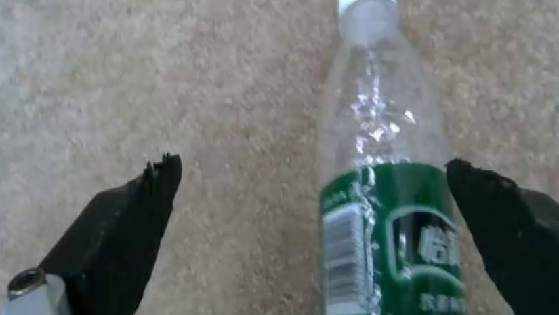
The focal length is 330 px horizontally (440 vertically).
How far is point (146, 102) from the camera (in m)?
0.20
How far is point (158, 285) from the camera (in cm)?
18.0
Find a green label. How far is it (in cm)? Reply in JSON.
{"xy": [394, 302], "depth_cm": 11.0}
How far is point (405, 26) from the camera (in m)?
0.20
